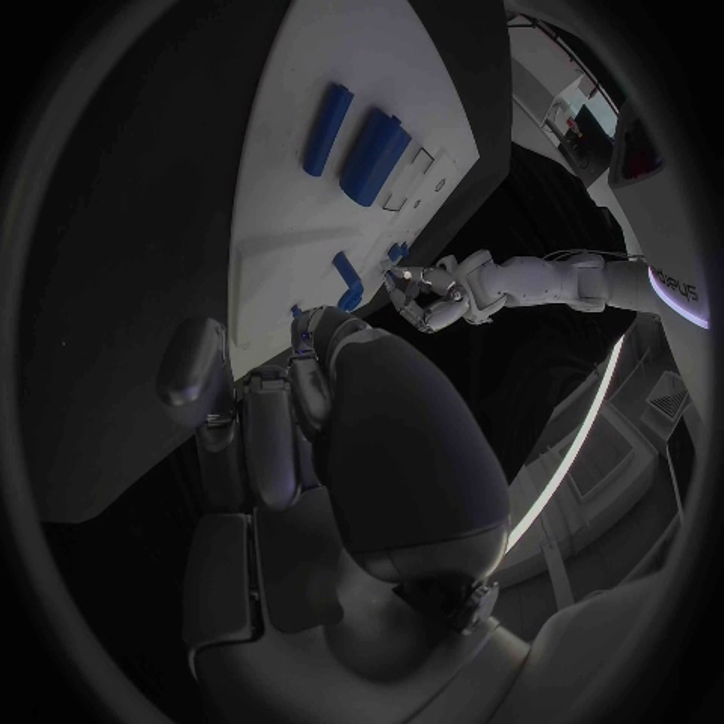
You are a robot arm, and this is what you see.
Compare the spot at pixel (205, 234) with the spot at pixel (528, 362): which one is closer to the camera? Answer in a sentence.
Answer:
Comparing the spot at pixel (205, 234) with the spot at pixel (528, 362), the nearer to the camera is the spot at pixel (205, 234).
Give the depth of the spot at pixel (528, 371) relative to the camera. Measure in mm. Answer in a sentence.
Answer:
The depth of the spot at pixel (528, 371) is 865 millimeters.
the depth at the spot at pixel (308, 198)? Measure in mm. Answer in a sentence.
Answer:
In camera coordinates, the spot at pixel (308, 198) has a depth of 132 millimeters.
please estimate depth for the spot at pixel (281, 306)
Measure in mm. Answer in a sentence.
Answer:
Looking through the camera, the spot at pixel (281, 306) is about 214 millimeters away.
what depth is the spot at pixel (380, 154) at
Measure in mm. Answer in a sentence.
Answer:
Measured from the camera, the spot at pixel (380, 154) is 110 millimeters away.
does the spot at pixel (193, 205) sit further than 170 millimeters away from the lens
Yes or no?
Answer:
No.
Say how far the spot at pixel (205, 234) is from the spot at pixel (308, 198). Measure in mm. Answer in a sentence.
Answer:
The estimated distance from the spot at pixel (308, 198) to the spot at pixel (205, 234) is 76 millimeters.
